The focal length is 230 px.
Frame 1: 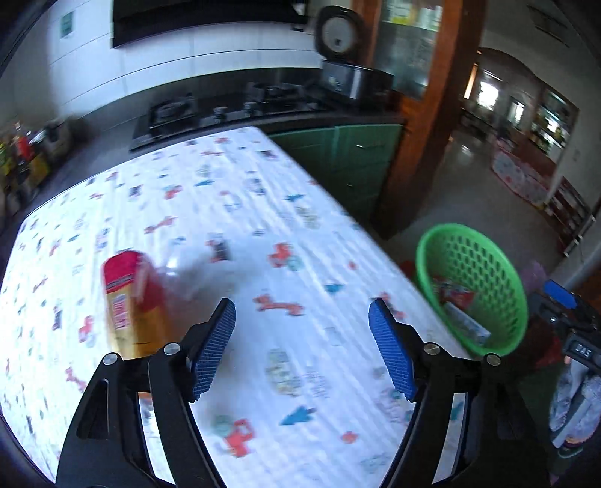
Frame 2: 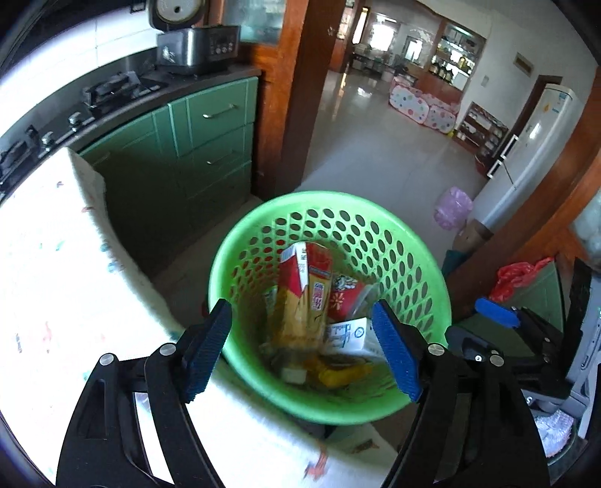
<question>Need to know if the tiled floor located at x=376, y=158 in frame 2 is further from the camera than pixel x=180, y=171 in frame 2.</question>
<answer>Yes.</answer>
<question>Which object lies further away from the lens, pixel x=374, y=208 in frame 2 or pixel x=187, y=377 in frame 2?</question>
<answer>Pixel x=374, y=208 in frame 2.</answer>
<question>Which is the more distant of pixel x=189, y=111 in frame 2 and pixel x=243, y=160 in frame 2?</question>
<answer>Pixel x=243, y=160 in frame 2.</answer>
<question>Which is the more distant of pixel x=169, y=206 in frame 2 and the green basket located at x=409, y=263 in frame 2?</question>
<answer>Pixel x=169, y=206 in frame 2.</answer>
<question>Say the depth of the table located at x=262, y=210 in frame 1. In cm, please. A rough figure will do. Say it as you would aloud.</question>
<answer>Thirty-four centimetres.</answer>
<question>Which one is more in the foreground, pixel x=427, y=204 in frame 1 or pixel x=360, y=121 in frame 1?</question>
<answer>Pixel x=360, y=121 in frame 1.</answer>
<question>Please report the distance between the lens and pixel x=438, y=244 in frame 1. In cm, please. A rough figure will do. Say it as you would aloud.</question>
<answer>Forty centimetres.</answer>
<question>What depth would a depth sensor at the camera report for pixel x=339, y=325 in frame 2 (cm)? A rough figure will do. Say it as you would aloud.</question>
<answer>Twenty-eight centimetres.</answer>
